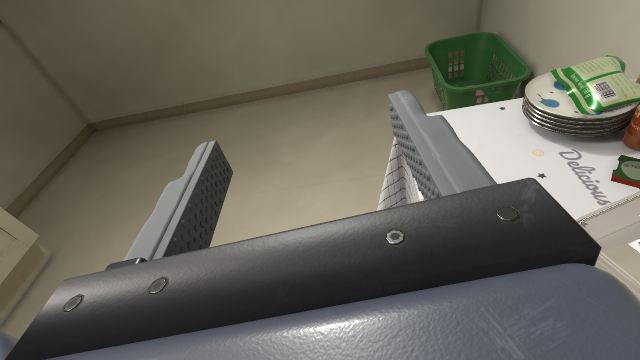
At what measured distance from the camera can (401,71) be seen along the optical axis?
2.236 m

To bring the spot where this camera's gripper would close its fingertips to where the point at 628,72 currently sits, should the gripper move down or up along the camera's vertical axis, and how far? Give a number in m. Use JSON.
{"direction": "up", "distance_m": 0.295}

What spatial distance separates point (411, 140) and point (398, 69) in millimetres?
2303

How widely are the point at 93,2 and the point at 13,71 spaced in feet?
2.414

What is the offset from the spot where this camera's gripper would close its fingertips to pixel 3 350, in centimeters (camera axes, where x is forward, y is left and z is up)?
(17.3, 31.5, -19.5)

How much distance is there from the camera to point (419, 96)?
6.516 feet

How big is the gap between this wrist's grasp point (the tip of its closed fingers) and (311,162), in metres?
1.608

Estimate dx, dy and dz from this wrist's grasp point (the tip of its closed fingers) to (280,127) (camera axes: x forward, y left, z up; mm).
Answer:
(1930, 249, 319)

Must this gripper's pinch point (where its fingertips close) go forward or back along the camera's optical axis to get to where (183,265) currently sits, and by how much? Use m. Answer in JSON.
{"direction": "back", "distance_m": 0.083}

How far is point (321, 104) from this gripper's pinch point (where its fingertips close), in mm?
2082

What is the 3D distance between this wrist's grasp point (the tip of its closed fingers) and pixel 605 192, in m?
0.480

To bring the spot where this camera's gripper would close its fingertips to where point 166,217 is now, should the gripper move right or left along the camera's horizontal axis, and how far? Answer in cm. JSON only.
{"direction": "left", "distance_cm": 4.6}

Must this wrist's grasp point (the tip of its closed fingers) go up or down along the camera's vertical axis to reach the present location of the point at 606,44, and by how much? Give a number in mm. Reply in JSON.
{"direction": "up", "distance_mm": 407}

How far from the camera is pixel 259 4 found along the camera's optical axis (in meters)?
1.974

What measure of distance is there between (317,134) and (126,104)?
1.615 m

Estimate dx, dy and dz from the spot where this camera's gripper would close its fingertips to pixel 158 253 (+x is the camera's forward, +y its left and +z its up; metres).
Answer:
(-0.057, 0.042, -0.044)

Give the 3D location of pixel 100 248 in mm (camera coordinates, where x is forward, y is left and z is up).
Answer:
(1641, 1120, -349)

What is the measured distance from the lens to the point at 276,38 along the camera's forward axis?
211.3 centimetres

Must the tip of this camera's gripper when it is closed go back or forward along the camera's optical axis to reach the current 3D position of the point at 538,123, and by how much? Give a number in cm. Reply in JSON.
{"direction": "forward", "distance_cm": 37.4}

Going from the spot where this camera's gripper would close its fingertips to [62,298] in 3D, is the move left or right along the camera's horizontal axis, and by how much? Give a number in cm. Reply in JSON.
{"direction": "left", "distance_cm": 5.1}
